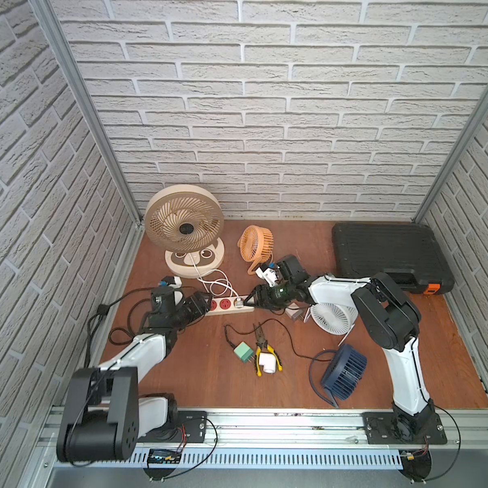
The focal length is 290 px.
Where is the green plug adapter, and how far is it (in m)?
(242, 351), 0.860 m
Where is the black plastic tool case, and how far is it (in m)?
(408, 257), 1.011 m
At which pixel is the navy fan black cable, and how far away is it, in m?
(327, 350), 0.886 m
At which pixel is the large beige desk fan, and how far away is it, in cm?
(186, 221), 87.3 cm
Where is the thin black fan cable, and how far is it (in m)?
(234, 346), 0.877 m
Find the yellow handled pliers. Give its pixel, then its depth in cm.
(261, 344), 88.5 cm
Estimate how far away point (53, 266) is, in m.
0.77
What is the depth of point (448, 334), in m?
0.92
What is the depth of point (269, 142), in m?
1.00
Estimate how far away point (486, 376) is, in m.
0.89
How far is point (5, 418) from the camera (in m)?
0.64
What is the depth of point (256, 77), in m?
0.84
